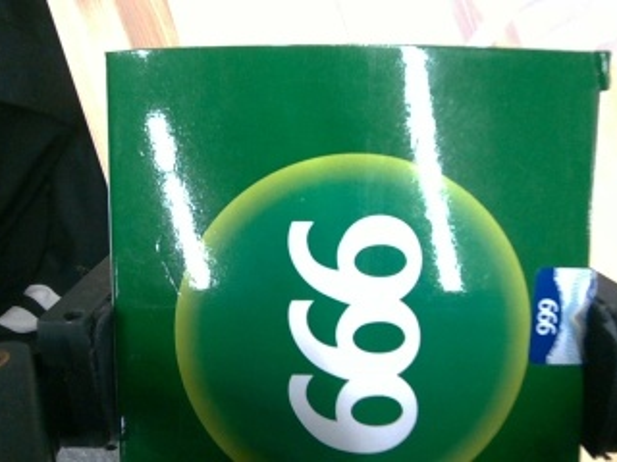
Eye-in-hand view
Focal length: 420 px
Q: What is the distance between the camera and the green carton located at x=348, y=260? (in cm)
A: 6.6
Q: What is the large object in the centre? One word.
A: Box
Q: is the camera less than 3 centimeters away from point x=338, y=264
Write 1 for yes and 0 for no.
A: 0
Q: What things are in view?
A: A green box with white numerals, a blue and white sticker, black gripper parts, a light wooden surface and some dark material are in view.
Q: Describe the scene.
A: A glossy green box fills most of the view, with large white numerals inside a yellow-edged circle and bright light reflecting off its surface. Black gripper parts sit on both sides of it. Behind it are a light wooden surface and a dark area on the left.
Q: So how far away from us is point x=132, y=83 in this picture? (in cm)
A: 6.3
Q: Which is nearer to the camera, would you say: point x=257, y=353 or point x=85, y=206?
A: point x=257, y=353
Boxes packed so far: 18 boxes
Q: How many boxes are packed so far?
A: 18 boxes
